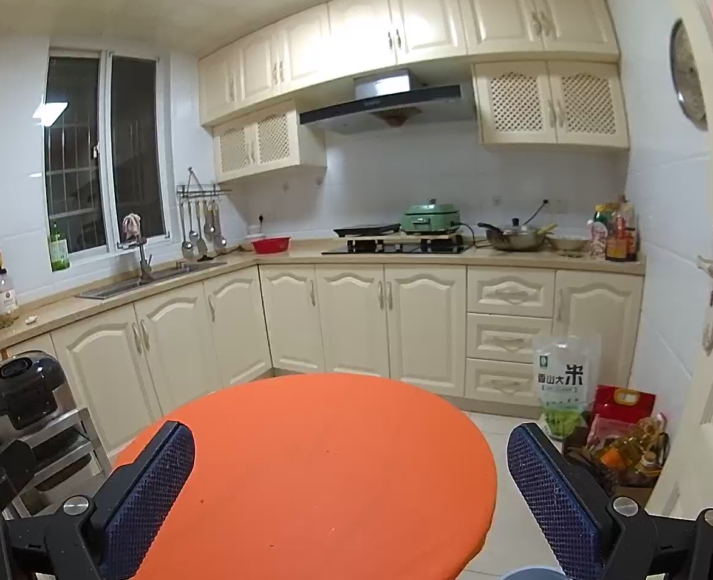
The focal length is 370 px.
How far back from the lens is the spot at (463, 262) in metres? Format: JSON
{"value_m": 1.66}
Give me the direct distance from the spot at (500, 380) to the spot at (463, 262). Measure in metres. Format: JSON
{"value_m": 0.60}
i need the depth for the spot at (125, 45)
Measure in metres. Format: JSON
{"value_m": 1.82}
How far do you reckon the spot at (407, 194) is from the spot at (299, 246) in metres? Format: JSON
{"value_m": 0.77}
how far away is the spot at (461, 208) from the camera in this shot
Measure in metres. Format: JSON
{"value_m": 2.14}
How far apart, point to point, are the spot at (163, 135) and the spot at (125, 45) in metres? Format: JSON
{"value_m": 0.79}
